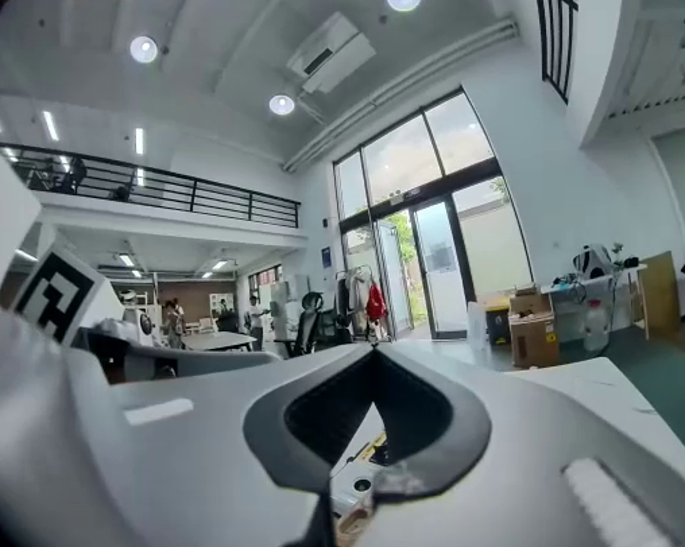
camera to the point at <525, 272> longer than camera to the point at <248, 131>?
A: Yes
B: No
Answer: B
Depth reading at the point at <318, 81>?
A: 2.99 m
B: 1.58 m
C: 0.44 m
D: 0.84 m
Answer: A
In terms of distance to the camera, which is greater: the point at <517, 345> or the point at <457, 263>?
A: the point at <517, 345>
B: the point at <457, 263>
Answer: B
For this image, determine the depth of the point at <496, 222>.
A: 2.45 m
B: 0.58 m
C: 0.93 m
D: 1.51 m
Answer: A
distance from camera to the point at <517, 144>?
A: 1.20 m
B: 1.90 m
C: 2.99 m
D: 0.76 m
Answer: B
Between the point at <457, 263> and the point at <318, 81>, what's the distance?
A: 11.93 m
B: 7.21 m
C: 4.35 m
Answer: C
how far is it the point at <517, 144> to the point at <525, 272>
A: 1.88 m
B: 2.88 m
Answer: A
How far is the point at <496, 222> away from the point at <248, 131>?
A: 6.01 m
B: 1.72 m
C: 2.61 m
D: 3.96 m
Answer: A
